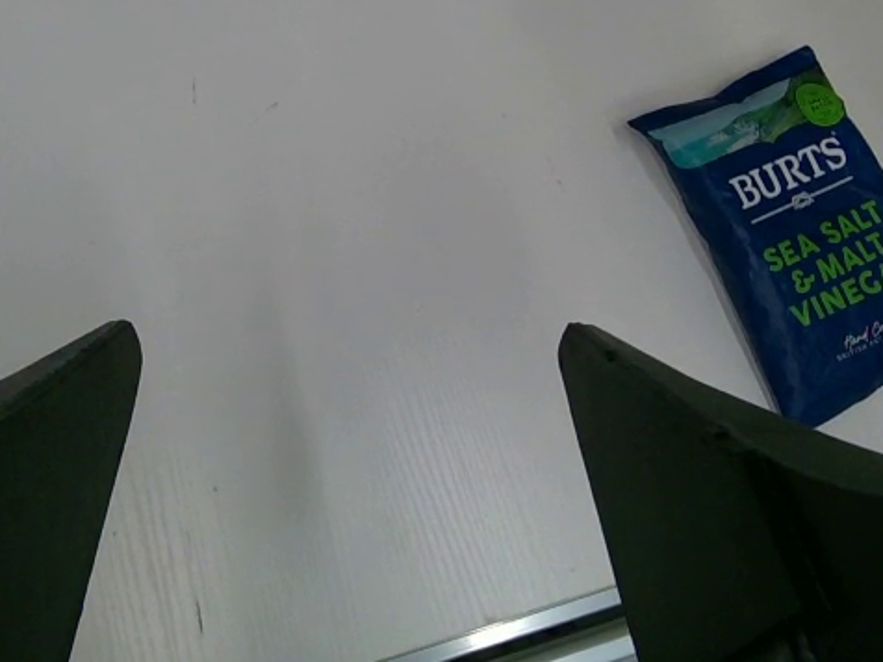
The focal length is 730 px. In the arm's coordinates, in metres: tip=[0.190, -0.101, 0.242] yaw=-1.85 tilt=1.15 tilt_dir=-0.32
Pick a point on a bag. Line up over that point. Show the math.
Bag: at (841, 297)
Spot straight below the gripper: (318, 414)
Offset right in the picture ≈ 0.280 m
Offset up in the picture ≈ 0.065 m
Picture right, in the arm's axes = (cos(yaw), sin(yaw)) = (cos(-1.85), sin(-1.85)) = (-0.276, -0.961)
Picture up, in the arm's axes = (-sin(yaw), cos(yaw)) = (0.961, -0.276)
Move = offset right × picture right + offset up × picture up = 0.280 × (-0.276, -0.961) + 0.065 × (0.961, -0.276) = (-0.015, -0.287) m
New position = tip + move = (0.190, -0.101) + (-0.015, -0.287) = (0.175, -0.388) m
Length of the move = √((-0.015)² + (-0.287)²) = 0.287 m
Lined up already (within 0.02 m)? 0.287 ≥ 0.02, so no
